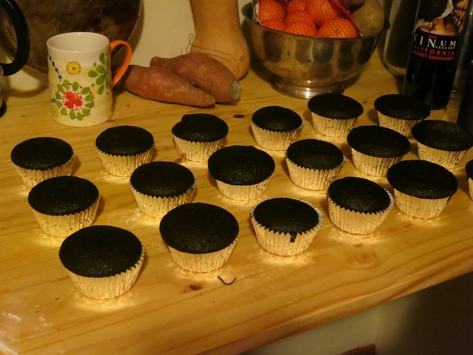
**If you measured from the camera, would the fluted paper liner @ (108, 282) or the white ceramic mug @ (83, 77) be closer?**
fluted paper liner

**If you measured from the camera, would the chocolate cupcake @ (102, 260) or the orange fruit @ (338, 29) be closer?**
chocolate cupcake

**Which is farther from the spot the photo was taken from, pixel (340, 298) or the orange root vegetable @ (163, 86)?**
orange root vegetable @ (163, 86)

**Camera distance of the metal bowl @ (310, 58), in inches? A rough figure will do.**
46

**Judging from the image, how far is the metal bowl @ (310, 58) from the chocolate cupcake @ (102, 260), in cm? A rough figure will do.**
43

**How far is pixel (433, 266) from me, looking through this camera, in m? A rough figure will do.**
0.93

